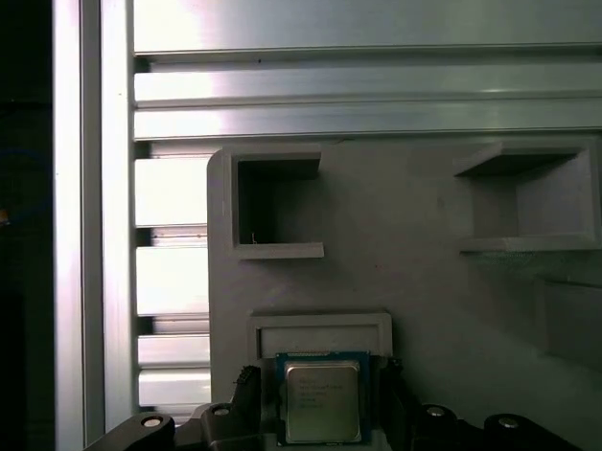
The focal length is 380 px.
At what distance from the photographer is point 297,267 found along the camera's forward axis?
16.4 cm

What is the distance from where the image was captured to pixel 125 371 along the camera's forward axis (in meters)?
0.17

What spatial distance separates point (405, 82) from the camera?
177mm

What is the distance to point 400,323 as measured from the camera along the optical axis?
0.16 m

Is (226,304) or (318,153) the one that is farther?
(226,304)

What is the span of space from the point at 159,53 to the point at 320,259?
0.12 metres

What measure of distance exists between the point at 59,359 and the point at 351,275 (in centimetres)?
13.6

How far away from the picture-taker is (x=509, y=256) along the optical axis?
0.17 meters

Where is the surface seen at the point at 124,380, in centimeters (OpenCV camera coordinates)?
(-8.0, 7.0, 16.9)

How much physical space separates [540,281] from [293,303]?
0.354 ft

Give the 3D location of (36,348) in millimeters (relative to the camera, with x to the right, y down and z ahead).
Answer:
(-717, 333, 1008)

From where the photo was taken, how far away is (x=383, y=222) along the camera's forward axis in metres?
0.17

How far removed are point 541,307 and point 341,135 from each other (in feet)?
0.38

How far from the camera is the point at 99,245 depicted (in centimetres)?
17.4

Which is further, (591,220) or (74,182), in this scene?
(74,182)

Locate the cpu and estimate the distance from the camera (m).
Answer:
(319, 399), 0.147 m

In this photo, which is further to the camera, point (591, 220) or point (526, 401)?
point (526, 401)

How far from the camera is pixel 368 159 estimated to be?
0.17 meters
